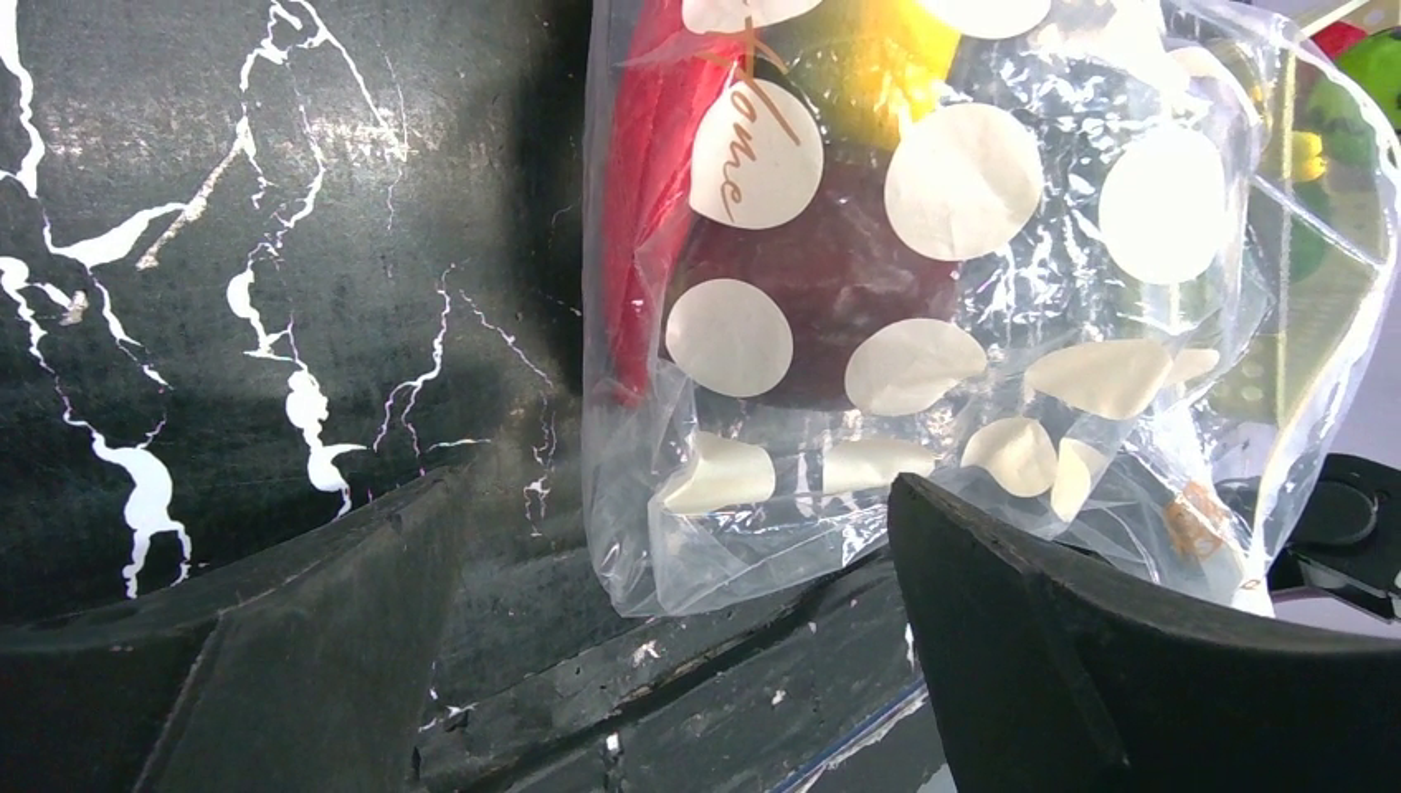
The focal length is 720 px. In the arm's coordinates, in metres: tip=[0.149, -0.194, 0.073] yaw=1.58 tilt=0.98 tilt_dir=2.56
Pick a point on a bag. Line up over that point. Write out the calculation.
Bag: at (990, 232)
Going straight down, the gripper lands at: (626, 474)
Gap right in the picture: about 0.045 m
Gap up in the picture: about 0.053 m
Picture right, in the arm's axes = (cos(yaw), sin(yaw)) = (cos(1.58), sin(1.58)) = (-0.009, 1.000)
Picture up, in the arm's axes = (-sin(yaw), cos(yaw)) = (-1.000, -0.009)
Move = gap right * picture right + gap up * picture up = 0.045 * (-0.009, 1.000) + 0.053 * (-1.000, -0.009) = (-0.053, 0.045) m
Target = tip + move = (0.149, -0.194) + (-0.053, 0.045) = (0.096, -0.149) m
Length of the move = sqrt((-0.053)^2 + 0.045^2) = 0.070 m
Already lined up (within 0.02 m)? 0.070 >= 0.02, so no
